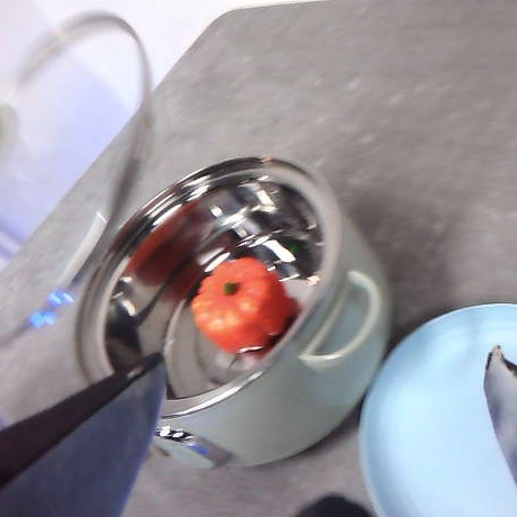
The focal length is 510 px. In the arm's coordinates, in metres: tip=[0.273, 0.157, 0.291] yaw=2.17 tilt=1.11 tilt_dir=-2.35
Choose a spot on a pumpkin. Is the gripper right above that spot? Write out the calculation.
Pumpkin: at (241, 305)
Where the gripper would land: below the picture
Gap right in the picture ~ -0.131 m
Gap up in the picture ~ 0.165 m
Picture right, in the arm's axes = (cos(yaw), sin(yaw)) = (cos(2.17), sin(2.17)) = (-0.564, 0.826)
Picture up, in the arm's axes = (-sin(yaw), cos(yaw)) = (-0.826, -0.564)
Move = gap right * picture right + gap up * picture up = -0.131 * (-0.564, 0.826) + 0.165 * (-0.826, -0.564) = (-0.062, -0.201) m
Target = tip + move = (0.273, 0.157) + (-0.062, -0.201) = (0.211, -0.044) m
Distance to move = sqrt((-0.062)**2 + (-0.201)**2) = 0.210 m
Lined up (within 0.02 m)? 0.210 >= 0.02, so no
